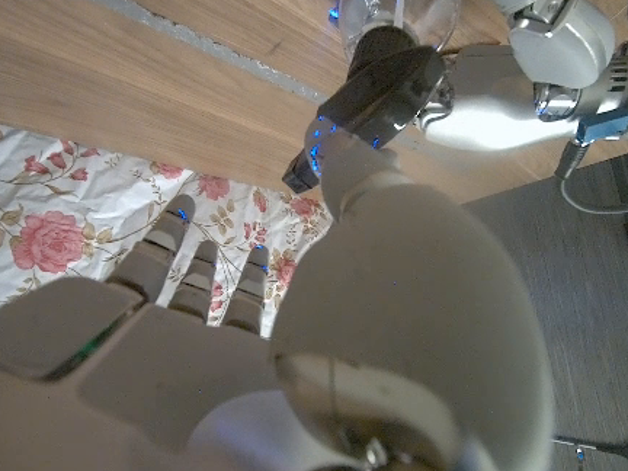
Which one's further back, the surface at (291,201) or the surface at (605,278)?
As for the surface at (291,201) and the surface at (605,278), the farther away is the surface at (605,278).
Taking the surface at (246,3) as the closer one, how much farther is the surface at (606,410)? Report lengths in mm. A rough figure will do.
Compared with the surface at (246,3), the surface at (606,410) is farther from the lens by 1292 millimeters.
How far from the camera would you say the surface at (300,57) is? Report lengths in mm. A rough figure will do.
The camera depth at the surface at (300,57) is 355 millimeters.
